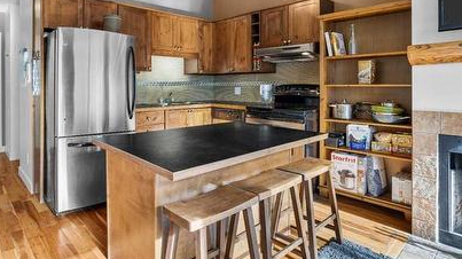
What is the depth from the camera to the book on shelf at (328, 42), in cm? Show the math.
Opposite edges: (326, 31), (330, 56)
Real span across the view ≈ 27.8 cm
Span in the image = sqrt((330 - 326)^2 + (56 - 31)^2) = 25 px
Focal length ≈ 290 px
Depth = focal length * real span / span in the image = 290 * 27.8 / 25 = 322.5 cm
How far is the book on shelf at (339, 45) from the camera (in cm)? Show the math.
Opposite edges: (336, 32), (340, 55)
Real span across the view ≈ 26.3 cm
Span in the image = sqrt((340 - 336)^2 + (55 - 32)^2) = 23 px
Depth = focal length * real span / span in the image = 290 * 26.3 / 23 = 331.6 cm
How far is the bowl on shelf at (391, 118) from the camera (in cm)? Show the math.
Opposite edges: (371, 116), (409, 119)
Real span across the view ≈ 35.8 cm
Span in the image = sqrt((409 - 371)^2 + (119 - 116)^2) = 38 px
Depth = focal length * real span / span in the image = 290 * 35.8 / 38 = 273.2 cm
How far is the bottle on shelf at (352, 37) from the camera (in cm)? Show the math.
Opposite edges: (352, 23), (352, 55)
Real span across the view ≈ 34.1 cm
Span in the image = 55 - 23 = 32 px
Depth = focal length * real span / span in the image = 290 * 34.1 / 32 = 309.0 cm
